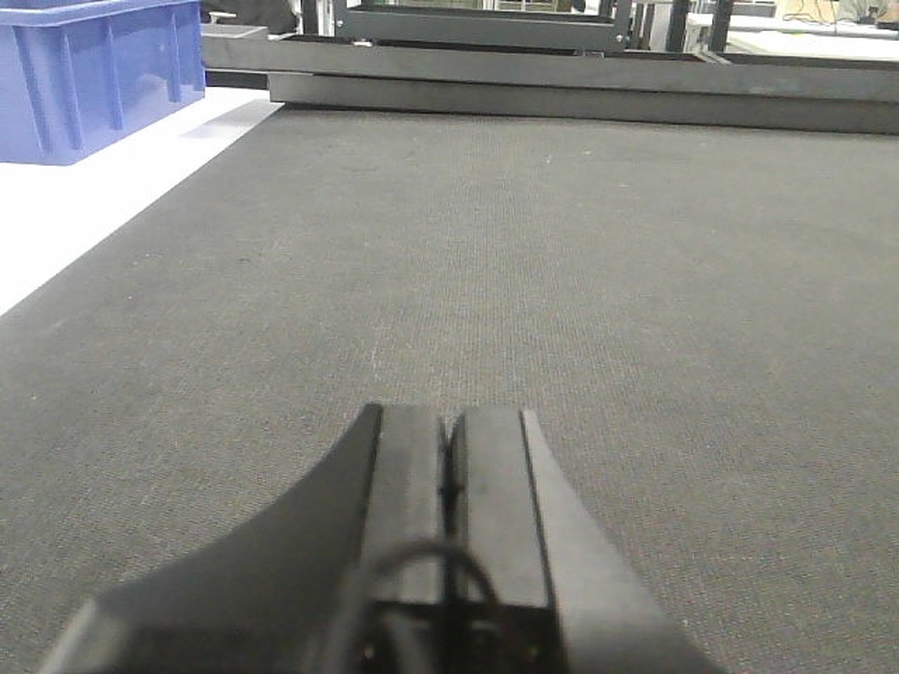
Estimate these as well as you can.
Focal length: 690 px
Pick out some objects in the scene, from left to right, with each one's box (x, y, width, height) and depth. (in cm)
1. blue plastic bin: [0, 0, 205, 164]; 80.9 cm
2. gray metal frame: [204, 38, 695, 97]; 98.8 cm

